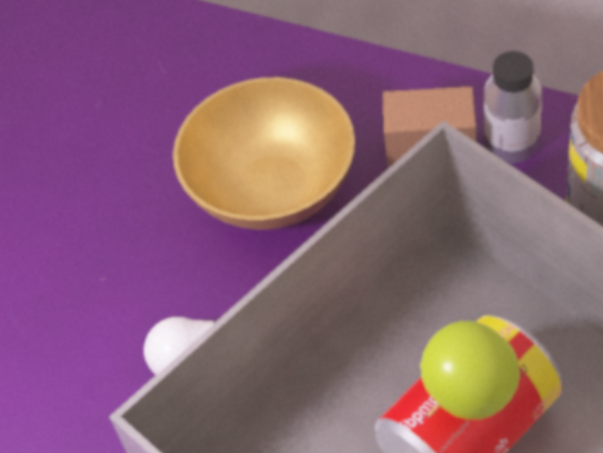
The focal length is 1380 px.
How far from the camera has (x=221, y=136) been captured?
1085 mm

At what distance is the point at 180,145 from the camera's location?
3.445ft

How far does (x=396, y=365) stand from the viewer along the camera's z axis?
969 millimetres

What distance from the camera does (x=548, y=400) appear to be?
89.3 centimetres

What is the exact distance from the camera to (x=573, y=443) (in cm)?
91.8

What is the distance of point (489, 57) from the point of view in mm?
1537

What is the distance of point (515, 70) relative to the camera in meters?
1.001

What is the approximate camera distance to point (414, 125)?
1032mm
